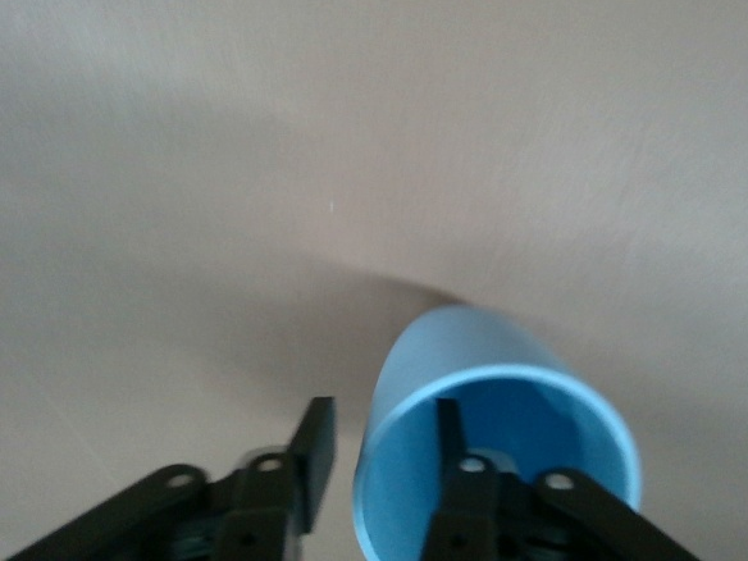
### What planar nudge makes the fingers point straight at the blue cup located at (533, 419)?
Right by 2 inches and up by 0 inches.

